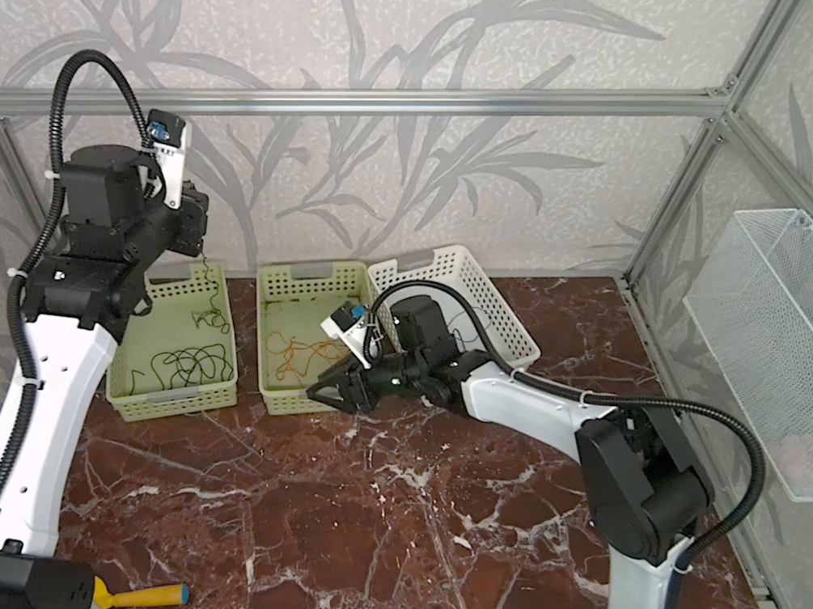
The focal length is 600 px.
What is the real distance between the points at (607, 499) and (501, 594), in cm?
38.2
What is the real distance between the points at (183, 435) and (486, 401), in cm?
54.9
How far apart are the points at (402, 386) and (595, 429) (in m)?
0.312
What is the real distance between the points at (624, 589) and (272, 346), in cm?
68.6
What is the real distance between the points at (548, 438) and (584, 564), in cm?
37.9
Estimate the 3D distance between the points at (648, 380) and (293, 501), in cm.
67.6
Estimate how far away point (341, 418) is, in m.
1.023
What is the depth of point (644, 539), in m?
0.512
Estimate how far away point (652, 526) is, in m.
0.510
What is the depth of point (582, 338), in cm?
113.9
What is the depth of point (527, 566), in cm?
86.4
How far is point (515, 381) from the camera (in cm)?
65.1
